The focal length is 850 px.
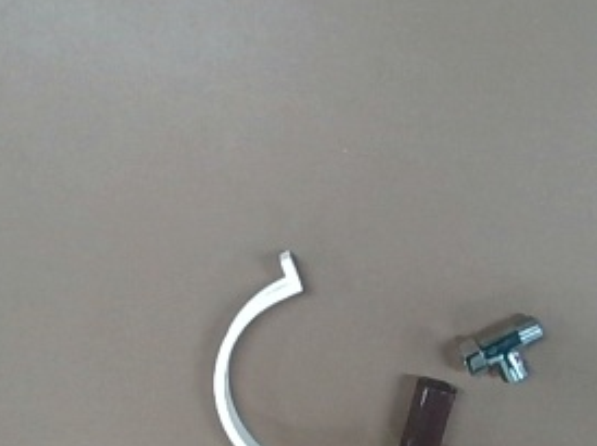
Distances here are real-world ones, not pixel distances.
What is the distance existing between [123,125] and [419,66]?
0.701 feet

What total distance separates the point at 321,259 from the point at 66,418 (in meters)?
0.232

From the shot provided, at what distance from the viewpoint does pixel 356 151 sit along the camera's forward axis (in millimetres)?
609

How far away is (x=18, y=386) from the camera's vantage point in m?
0.634

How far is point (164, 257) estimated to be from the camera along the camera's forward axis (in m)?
0.621

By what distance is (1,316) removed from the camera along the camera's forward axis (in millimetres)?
630

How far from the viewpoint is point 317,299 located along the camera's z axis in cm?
62.0

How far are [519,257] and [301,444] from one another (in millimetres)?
213

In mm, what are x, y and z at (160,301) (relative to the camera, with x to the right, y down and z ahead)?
(-103, 59, 624)

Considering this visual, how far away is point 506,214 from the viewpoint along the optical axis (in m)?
0.610

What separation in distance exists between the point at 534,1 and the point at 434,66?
0.260ft

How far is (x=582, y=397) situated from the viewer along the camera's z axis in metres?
0.621

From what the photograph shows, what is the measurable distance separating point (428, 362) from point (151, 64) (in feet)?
0.966

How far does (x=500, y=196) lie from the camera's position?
23.98 inches

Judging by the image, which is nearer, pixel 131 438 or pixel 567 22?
pixel 567 22

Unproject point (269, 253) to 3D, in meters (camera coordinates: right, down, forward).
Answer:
(-0.022, 0.023, 0.618)

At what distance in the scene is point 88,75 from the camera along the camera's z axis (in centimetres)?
61.0

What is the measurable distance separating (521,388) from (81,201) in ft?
1.157

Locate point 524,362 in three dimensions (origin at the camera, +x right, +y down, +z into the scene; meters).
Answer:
(0.165, 0.103, 0.617)
